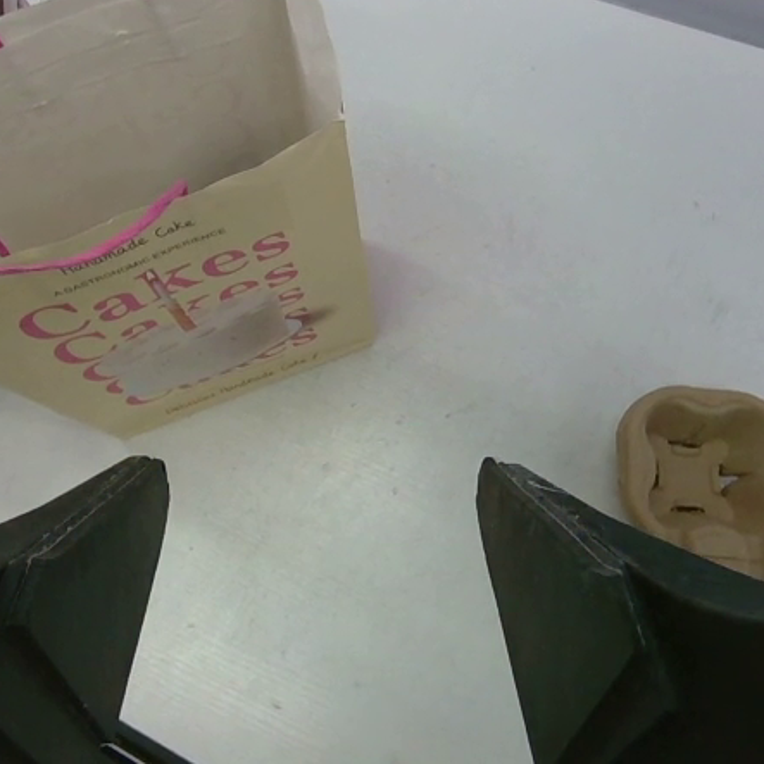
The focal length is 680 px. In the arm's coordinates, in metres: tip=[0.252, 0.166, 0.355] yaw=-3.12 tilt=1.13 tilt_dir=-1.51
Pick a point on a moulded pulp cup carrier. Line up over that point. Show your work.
Moulded pulp cup carrier: at (709, 473)
Spot straight below the gripper: (355, 499)
Offset right in the picture ≈ 0.242 m
Offset up in the picture ≈ 0.016 m
Picture right, in the arm's axes = (cos(yaw), sin(yaw)) = (cos(-3.12), sin(-3.12)) = (-1.000, -0.022)
Picture up, in the arm's axes = (-sin(yaw), cos(yaw)) = (0.022, -1.000)
Move = offset right × picture right + offset up × picture up = 0.242 × (-1.000, -0.022) + 0.016 × (0.022, -1.000) = (-0.242, -0.021) m
Target = tip + move = (0.252, 0.166) + (-0.242, -0.021) = (0.010, 0.145) m
Length of the move = √((-0.242)² + (-0.021)²) = 0.243 m
Already lined up (within 0.02 m)? 0.243 ≥ 0.02, so no
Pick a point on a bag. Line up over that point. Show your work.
Bag: at (173, 306)
Spot straight below the gripper: (355, 499)
Offset right in the picture ≈ -0.086 m
Offset up in the picture ≈ 0.088 m
Picture right, in the arm's axes = (cos(yaw), sin(yaw)) = (cos(-3.12), sin(-3.12)) = (-1.000, -0.022)
Picture up, in the arm's axes = (-sin(yaw), cos(yaw)) = (0.022, -1.000)
Move = offset right × picture right + offset up × picture up = -0.086 × (-1.000, -0.022) + 0.088 × (0.022, -1.000) = (0.088, -0.086) m
Target = tip + move = (0.252, 0.166) + (0.088, -0.086) = (0.340, 0.080) m
Length of the move = √(0.088² + (-0.086)²) = 0.123 m
Already lined up (within 0.02 m)? 0.123 ≥ 0.02, so no
